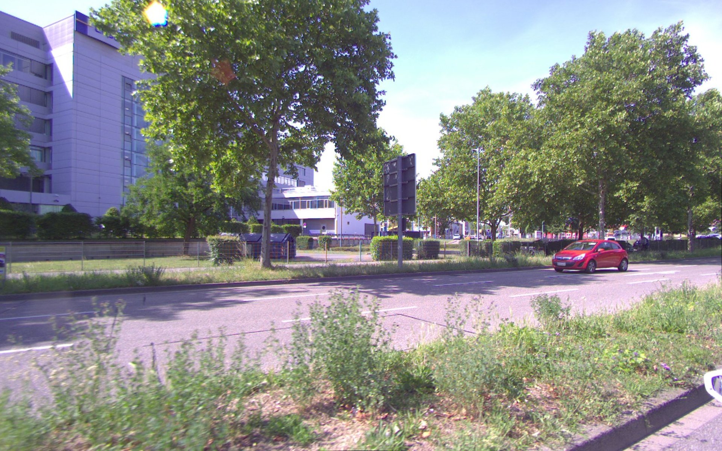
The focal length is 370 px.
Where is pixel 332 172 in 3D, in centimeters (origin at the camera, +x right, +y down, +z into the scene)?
(-319, -556, 3854)

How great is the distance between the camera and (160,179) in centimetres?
2790

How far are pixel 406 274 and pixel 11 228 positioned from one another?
2519cm

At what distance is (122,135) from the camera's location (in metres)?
54.5

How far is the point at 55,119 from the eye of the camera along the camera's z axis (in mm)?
49386

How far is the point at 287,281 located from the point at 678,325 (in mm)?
10277

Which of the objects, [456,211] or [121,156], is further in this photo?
[121,156]

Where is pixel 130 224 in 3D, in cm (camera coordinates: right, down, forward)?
(-1702, -29, 2698)

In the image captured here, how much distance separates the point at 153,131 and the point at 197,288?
271 inches

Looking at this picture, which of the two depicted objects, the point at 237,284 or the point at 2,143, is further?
the point at 2,143

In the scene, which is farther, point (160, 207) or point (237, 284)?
point (160, 207)

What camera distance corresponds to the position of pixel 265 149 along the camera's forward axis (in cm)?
1637

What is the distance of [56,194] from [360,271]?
5077cm

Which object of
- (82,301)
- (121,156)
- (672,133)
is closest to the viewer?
(82,301)

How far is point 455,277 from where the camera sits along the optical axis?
44.5 feet

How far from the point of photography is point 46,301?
8.47 metres

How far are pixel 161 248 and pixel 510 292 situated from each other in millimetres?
29986

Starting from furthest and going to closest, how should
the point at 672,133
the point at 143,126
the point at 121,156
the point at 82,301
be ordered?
the point at 121,156 → the point at 672,133 → the point at 143,126 → the point at 82,301

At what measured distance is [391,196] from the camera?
18.4 metres

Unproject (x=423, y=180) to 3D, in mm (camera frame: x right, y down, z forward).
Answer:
(5819, -4407, 36021)

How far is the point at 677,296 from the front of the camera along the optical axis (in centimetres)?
675

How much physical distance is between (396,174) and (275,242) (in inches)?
600

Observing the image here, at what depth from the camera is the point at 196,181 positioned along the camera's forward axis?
25.1 meters
